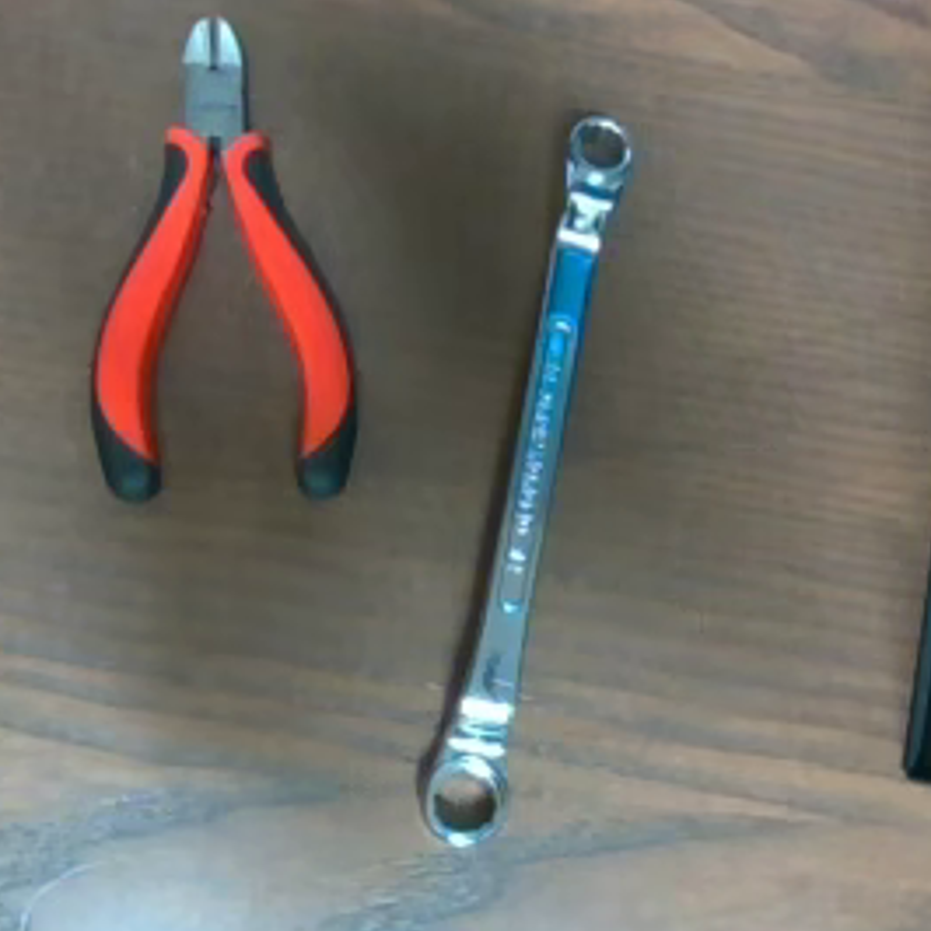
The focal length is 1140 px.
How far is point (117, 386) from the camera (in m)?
0.237
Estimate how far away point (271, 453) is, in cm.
25.2
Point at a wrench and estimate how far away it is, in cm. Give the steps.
Position in the image: (463, 789)
Edges: (455, 845), (600, 118)
Apparent span = √((600 - 455)² + (845 - 118)²) = 741 px
Physical span ≈ 16.8 cm
Distance = focal length × physical span / apparent span = 1140 × 16.8 / 741 = 25.8 cm
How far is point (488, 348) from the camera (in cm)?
26.1
